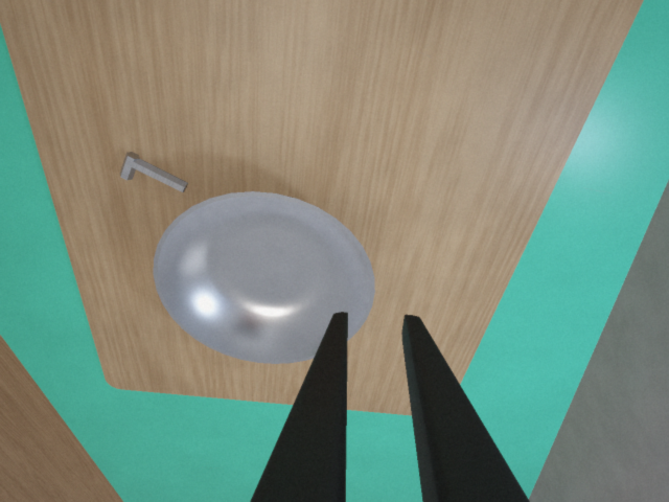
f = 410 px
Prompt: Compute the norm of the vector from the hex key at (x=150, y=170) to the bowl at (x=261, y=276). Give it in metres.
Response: It comes to 0.111 meters.

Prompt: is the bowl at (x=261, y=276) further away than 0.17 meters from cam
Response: Yes

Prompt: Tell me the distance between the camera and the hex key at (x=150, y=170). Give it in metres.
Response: It's about 0.269 meters away.

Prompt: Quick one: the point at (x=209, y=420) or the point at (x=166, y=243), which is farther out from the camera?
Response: The more distant is the point at (x=209, y=420).

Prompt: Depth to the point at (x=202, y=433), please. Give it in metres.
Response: Close to 0.460 meters.

